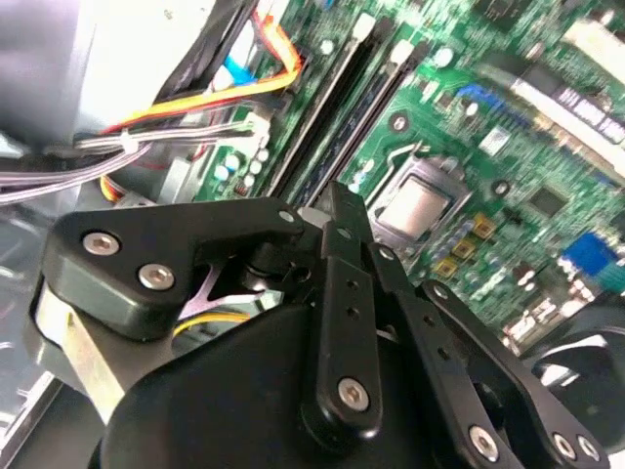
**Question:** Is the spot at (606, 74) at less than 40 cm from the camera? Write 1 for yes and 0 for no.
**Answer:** 1

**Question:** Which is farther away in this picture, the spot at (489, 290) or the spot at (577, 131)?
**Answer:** the spot at (489, 290)

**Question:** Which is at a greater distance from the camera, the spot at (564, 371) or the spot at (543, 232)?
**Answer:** the spot at (543, 232)

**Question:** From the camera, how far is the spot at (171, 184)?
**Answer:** roughly 24 cm

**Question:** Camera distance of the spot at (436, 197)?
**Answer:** roughly 23 cm

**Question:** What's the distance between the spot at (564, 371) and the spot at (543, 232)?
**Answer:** roughly 8 cm

